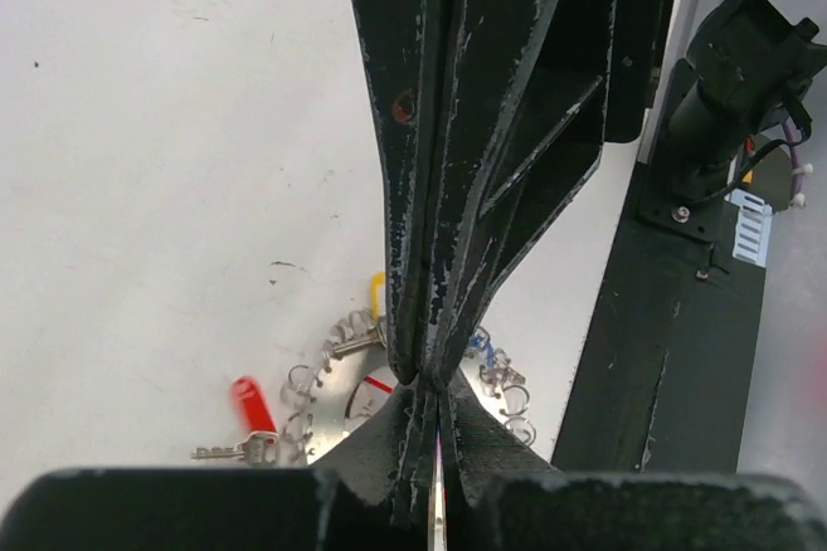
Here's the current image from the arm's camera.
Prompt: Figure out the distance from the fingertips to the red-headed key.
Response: 0.265 m away.

